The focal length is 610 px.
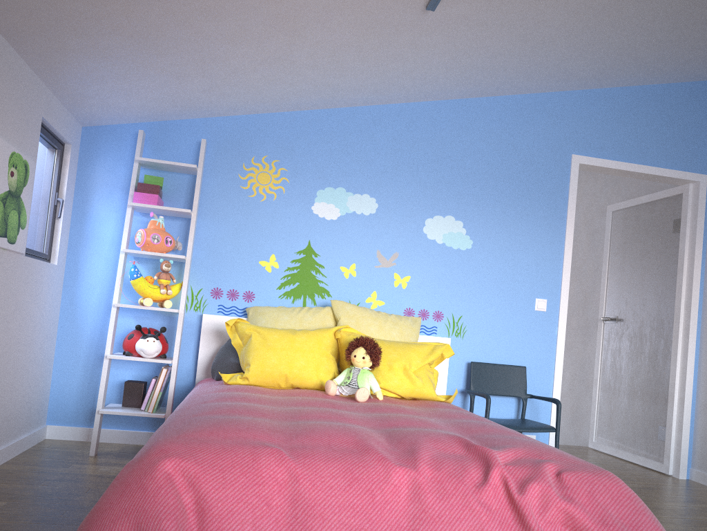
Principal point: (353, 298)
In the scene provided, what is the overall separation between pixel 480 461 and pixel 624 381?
135 inches

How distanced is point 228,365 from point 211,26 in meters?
1.68

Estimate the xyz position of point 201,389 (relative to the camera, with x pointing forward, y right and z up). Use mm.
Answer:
(3049, -759, -450)

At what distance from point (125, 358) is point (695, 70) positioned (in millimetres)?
4060

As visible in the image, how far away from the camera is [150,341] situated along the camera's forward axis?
331 centimetres

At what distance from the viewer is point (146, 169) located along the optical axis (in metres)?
3.69

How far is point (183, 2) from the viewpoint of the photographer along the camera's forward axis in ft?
7.87

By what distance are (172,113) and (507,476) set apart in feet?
9.42

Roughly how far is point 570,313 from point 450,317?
2560 millimetres

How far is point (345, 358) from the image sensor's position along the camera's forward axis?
311 centimetres

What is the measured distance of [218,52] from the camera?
9.44 feet

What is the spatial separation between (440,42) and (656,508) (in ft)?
8.92

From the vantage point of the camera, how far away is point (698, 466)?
13.7ft

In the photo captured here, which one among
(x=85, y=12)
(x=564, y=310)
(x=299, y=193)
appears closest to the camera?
(x=85, y=12)

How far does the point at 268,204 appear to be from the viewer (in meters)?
3.81

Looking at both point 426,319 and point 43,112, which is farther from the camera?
point 426,319

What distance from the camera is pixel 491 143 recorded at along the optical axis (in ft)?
13.3

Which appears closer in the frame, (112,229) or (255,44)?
(255,44)

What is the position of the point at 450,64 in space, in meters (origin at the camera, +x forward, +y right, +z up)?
(3.41, 0.54, 1.31)

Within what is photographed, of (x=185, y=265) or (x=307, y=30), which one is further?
(x=185, y=265)

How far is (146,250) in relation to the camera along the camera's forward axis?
3.46 m

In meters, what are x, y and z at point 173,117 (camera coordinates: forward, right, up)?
(3.68, -1.08, 1.09)

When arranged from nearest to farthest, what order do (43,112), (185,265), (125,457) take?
(43,112)
(125,457)
(185,265)
